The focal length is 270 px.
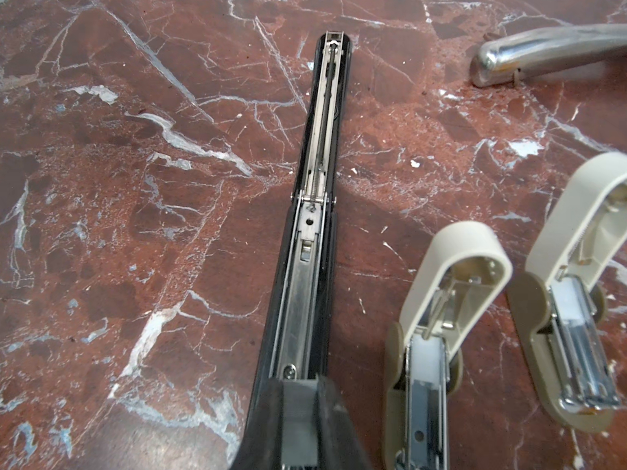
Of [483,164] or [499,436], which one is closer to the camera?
[499,436]

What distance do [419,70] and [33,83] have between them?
1.128ft

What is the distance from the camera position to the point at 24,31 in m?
0.267

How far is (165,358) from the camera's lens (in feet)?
0.474

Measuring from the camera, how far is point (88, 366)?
0.143 m

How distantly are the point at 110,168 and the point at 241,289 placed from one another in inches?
5.44

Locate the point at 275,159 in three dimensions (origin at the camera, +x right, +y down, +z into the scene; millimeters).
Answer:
(-28, -52, 198)

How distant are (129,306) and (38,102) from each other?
0.210 meters

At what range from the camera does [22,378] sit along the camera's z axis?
0.140m

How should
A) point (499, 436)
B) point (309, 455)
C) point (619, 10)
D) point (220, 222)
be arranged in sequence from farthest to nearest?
point (619, 10), point (220, 222), point (499, 436), point (309, 455)

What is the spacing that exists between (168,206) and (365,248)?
134mm

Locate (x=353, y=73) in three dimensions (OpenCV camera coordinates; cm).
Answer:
(3.3, -12.8, 23.5)

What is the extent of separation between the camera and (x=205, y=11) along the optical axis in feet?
0.904

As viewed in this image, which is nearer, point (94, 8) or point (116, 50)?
point (116, 50)

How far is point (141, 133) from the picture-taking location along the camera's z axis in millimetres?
209

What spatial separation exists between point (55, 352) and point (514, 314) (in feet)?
0.825

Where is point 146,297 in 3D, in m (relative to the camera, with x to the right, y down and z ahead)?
(-0.100, 0.035, 0.158)

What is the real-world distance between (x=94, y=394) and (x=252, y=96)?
21.5 centimetres

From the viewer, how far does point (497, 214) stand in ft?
0.592

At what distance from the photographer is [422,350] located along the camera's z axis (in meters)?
0.127

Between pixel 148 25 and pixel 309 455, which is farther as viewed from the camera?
pixel 148 25

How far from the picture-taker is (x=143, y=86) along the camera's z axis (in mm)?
231

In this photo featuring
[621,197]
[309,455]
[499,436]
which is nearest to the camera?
[309,455]
